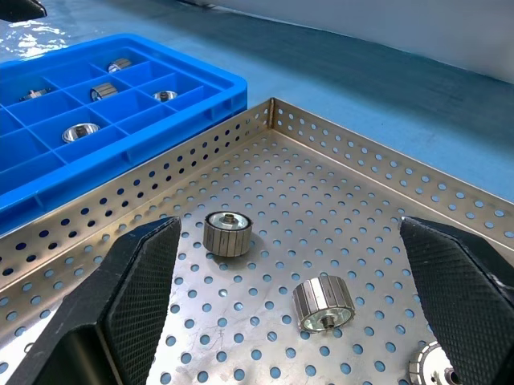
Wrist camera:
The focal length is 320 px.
### the metal roller located at (x=227, y=230), width
Answer in centimetres. Number only.
3.3

### How far back from the lens is the metal roller located at (x=227, y=230) in centimetres? Number only.
21.8

